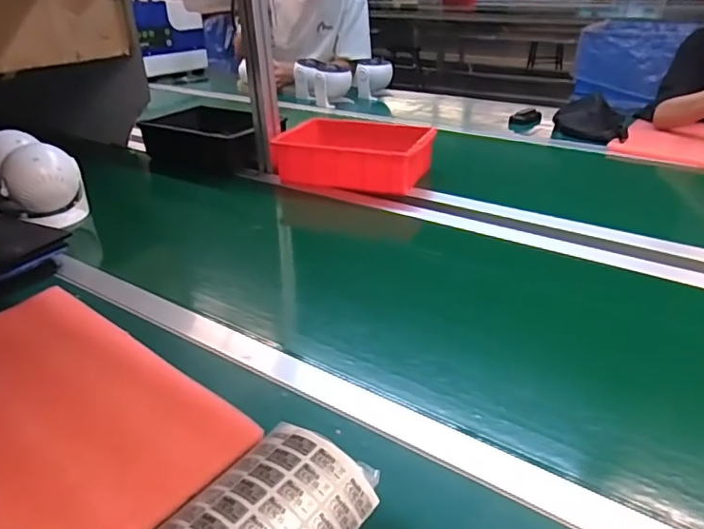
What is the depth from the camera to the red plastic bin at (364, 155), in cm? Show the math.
Edges: (269, 146), (430, 162)
Actual span across the view ≈ 33.5 cm
Span in pixels = √((430 − 269)² + (162 − 146)²) = 162 px
Focal length ≈ 540 px
Distance = focal length × actual span / span in pixels = 540 × 33.5 / 162 = 111.7 cm
